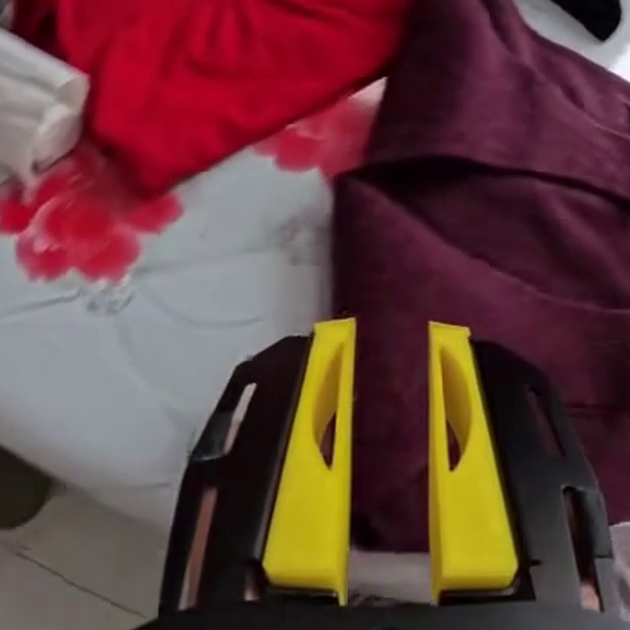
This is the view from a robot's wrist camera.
Can you estimate how far pixel (102, 132) is from the red garment at pixel (218, 19)?
Answer:
13.6 cm
what's the real distance pixel (604, 127) to pixel (374, 31)
Answer:
25.4 cm
Give me the depth of the purple sweater at pixel (571, 255).
Answer:
31.2 cm
Which object has the greater depth, pixel (318, 114) or pixel (36, 386)?
Answer:
pixel (318, 114)
